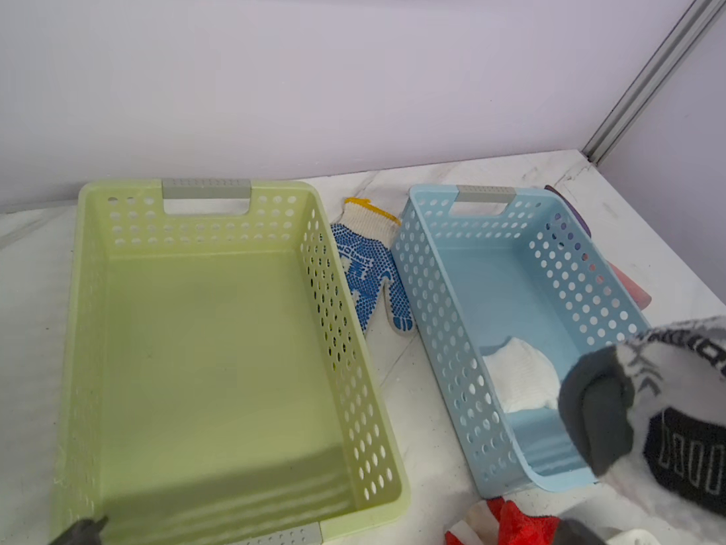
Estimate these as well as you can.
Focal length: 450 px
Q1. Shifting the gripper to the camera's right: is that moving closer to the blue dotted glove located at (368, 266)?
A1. yes

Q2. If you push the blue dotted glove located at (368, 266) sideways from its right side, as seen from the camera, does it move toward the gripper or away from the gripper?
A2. toward the gripper

